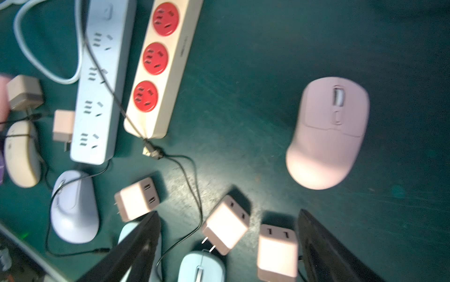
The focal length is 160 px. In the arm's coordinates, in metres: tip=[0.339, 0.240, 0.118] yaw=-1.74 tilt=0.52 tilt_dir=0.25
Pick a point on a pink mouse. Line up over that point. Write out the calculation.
Pink mouse: at (333, 115)
Going straight down, the gripper lands at: (249, 177)
Error right in the picture ≈ 0.082 m
Error up in the picture ≈ 0.068 m
Picture right, in the arm's axes = (cos(yaw), sin(yaw)) = (cos(-1.74), sin(-1.74)) = (-0.168, -0.986)
Picture up, in the arm's axes = (-sin(yaw), cos(yaw)) = (0.986, -0.168)
Move = error right × picture right + error up × picture up = 0.082 × (-0.168, -0.986) + 0.068 × (0.986, -0.168) = (0.053, -0.092) m
New position = tip + move = (0.339, 0.240) + (0.053, -0.092) = (0.392, 0.148) m
Length of the move = √(0.053² + (-0.092)²) = 0.106 m
Already lined up (within 0.02 m)? 0.106 ≥ 0.02, so no
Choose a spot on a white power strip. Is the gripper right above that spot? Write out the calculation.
White power strip: at (174, 17)
Going straight down, the gripper lands at: (249, 177)
Error right in the picture ≈ -0.084 m
Error up in the picture ≈ 0.175 m
Picture right, in the arm's axes = (cos(yaw), sin(yaw)) = (cos(-1.74), sin(-1.74)) = (-0.168, -0.986)
Picture up, in the arm's axes = (-sin(yaw), cos(yaw)) = (0.986, -0.168)
Move = error right × picture right + error up × picture up = -0.084 × (-0.168, -0.986) + 0.175 × (0.986, -0.168) = (0.187, 0.053) m
New position = tip + move = (0.339, 0.240) + (0.187, 0.053) = (0.526, 0.293) m
Length of the move = √(0.187² + 0.053²) = 0.194 m
Lined up (within 0.02 m)? 0.194 ≥ 0.02, so no
